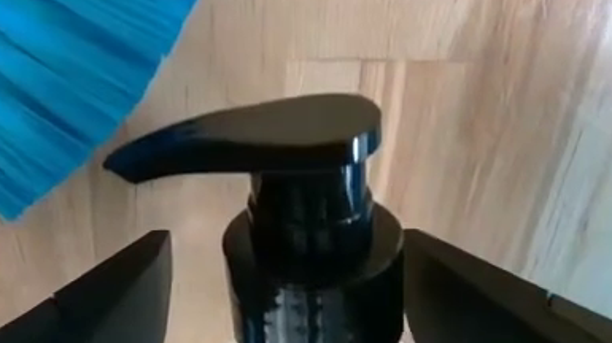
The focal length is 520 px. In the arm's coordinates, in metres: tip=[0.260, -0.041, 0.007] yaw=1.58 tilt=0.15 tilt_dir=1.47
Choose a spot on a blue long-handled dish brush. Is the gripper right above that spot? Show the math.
Blue long-handled dish brush: pixel (27, 83)
Going straight down, the gripper lands at: (293, 247)
Gap right in the image ≈ -0.045 m
Gap up in the image ≈ 0.039 m
Image right, in the arm's axes = (cos(yaw), sin(yaw)) = (cos(1.58), sin(1.58)) = (-0.009, 1.000)
Image up, in the arm's axes = (-sin(yaw), cos(yaw)) = (-1.000, -0.009)
Move = gap right × image right + gap up × image up = -0.045 × (-0.009, 1.000) + 0.039 × (-1.000, -0.009) = (-0.039, -0.045) m
Target = tip + move = (0.260, -0.041) + (-0.039, -0.045) = (0.221, -0.086) m
Distance to move = √((-0.039)² + (-0.045)²) = 0.060 m
Lined up (within 0.02 m)? 0.060 ≥ 0.02, so no
